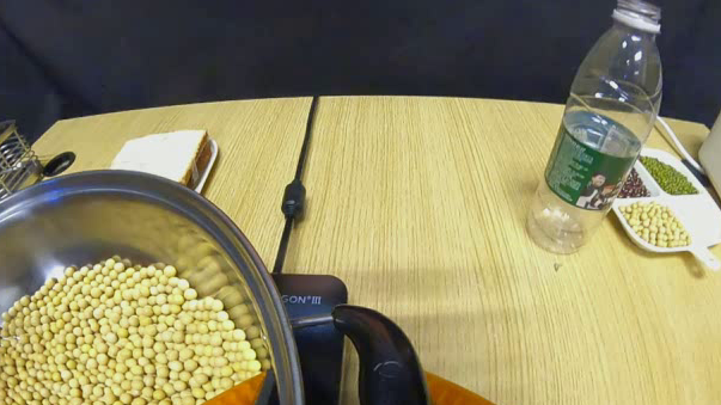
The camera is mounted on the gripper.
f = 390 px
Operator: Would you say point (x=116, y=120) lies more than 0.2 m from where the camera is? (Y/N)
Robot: Y
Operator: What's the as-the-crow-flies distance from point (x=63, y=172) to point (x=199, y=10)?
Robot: 0.290 m
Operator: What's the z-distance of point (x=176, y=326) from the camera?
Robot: 0.161 m
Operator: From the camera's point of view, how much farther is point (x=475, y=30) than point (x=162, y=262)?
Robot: 0.260 m
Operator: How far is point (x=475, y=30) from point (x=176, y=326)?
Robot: 0.493 m
